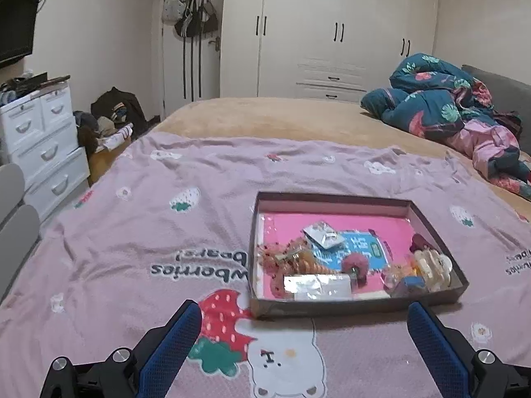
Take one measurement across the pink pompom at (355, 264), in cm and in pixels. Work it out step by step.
Real size ≈ 3.7 cm
Endpoints: (344, 258), (367, 272)
Apparent size = sqrt((367 - 344)^2 + (272 - 258)^2) = 27 px
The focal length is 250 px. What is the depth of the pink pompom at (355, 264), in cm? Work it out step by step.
Depth = focal length * real size / apparent size = 250 * 3.7 / 27 = 34.3 cm
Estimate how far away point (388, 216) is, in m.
0.482
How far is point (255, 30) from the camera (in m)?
1.880
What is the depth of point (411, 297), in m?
0.284
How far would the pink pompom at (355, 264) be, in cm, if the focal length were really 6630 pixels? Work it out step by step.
Depth = focal length * real size / apparent size = 6630 * 3.7 / 27 = 908.6 cm
